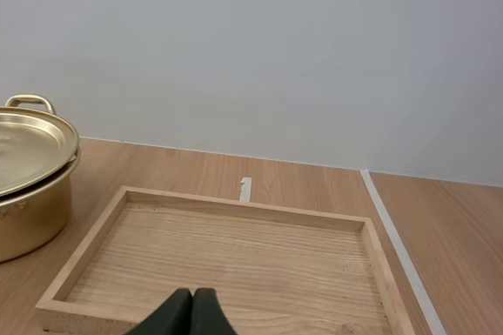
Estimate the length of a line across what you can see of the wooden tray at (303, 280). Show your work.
True span ≈ 25.9 cm
Edge pixels: (70, 257), (402, 302)
Apparent span = sqrt((402 - 70)^2 + (302 - 257)^2) = 335 px
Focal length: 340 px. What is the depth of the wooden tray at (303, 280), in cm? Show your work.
Depth = focal length * true span / apparent span = 340 * 25.9 / 335 = 26.3 cm
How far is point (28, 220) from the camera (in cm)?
27.3
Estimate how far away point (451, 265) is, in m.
0.330
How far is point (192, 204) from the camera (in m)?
0.348
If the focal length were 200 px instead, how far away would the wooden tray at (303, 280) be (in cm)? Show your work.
Depth = focal length * true span / apparent span = 200 * 25.9 / 335 = 15.5 cm
